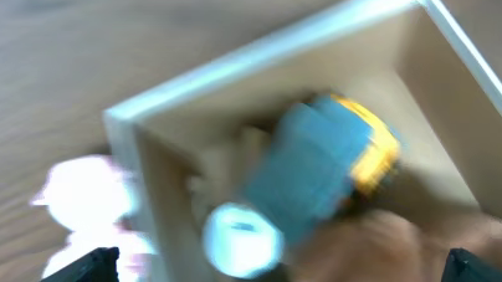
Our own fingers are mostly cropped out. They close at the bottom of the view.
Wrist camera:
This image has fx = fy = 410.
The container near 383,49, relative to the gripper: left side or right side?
Should be right.
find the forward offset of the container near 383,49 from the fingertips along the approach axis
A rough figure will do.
Approx. 20 cm.
